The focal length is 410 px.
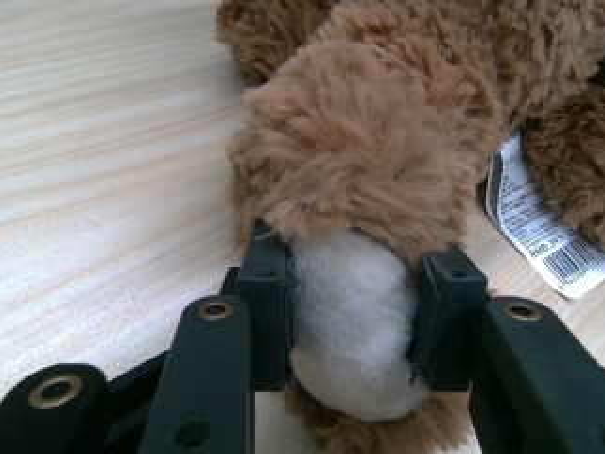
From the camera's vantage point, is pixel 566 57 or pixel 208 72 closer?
pixel 566 57

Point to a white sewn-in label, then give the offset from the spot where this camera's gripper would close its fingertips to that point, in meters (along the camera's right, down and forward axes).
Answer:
(547, 222), offset (0.089, -0.009, 0.052)

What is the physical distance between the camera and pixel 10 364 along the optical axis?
0.096 metres

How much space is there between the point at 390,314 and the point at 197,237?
71mm

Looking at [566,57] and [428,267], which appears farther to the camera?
[566,57]

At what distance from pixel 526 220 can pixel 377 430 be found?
0.118 m

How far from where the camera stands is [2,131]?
0.136m

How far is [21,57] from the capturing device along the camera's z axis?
15.9cm

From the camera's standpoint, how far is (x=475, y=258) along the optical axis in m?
0.146

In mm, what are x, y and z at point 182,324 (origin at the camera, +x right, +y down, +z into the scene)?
(-19, 15, 65)

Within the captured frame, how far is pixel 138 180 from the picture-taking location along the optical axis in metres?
0.135

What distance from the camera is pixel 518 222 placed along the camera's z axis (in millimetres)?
161

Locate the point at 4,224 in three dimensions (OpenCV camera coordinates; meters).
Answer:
(-0.084, -0.001, 0.116)

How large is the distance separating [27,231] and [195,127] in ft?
0.219

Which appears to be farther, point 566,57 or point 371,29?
point 566,57

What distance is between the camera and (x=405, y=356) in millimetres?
78

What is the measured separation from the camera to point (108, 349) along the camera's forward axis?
0.102m

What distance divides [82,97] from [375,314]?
137 mm
